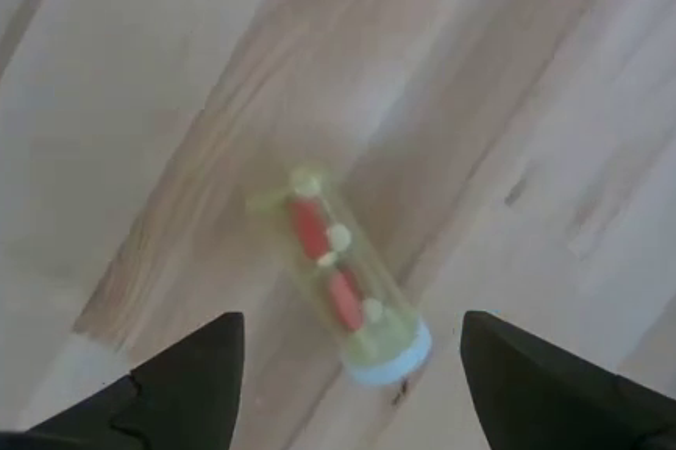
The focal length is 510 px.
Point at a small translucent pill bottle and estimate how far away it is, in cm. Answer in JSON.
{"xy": [344, 280], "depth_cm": 15.6}
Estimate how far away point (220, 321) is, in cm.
9.9
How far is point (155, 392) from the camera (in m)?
0.068
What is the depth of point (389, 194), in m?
0.151
